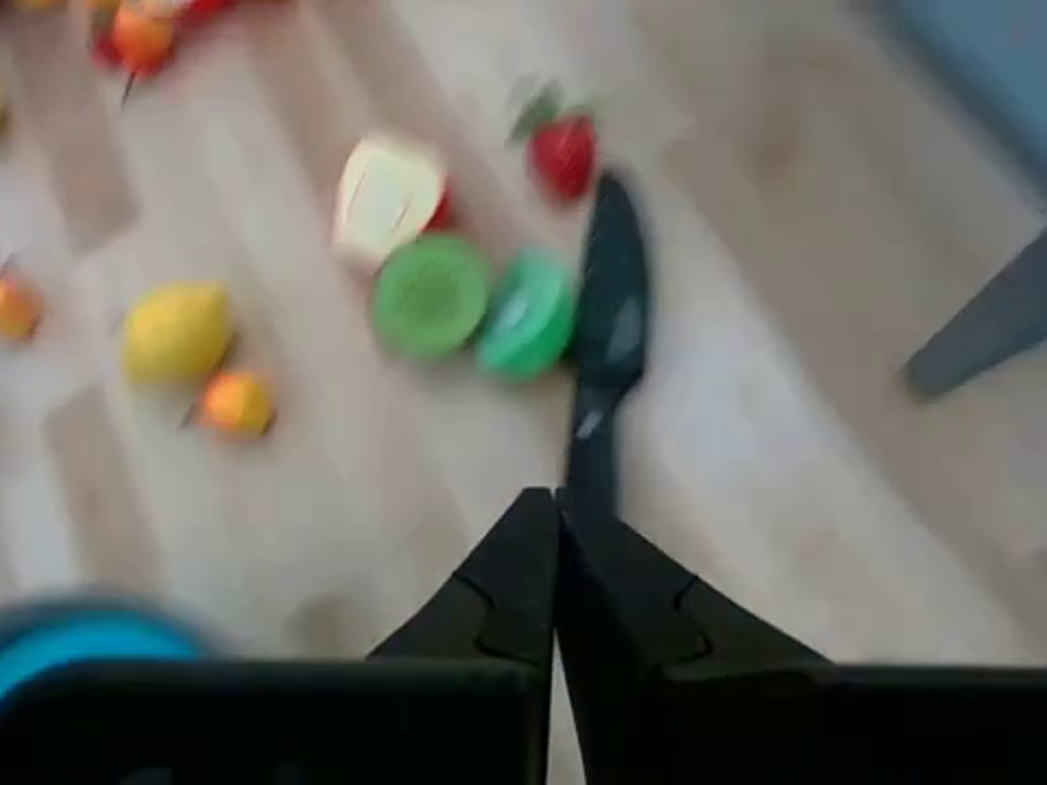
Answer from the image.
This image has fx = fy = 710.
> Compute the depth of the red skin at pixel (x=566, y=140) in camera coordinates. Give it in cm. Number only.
30.0
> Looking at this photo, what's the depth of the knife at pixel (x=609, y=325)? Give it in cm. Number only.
29.0
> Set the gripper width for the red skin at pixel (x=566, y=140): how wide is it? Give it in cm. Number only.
2.8
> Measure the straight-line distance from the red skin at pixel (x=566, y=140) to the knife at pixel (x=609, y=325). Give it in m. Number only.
0.082
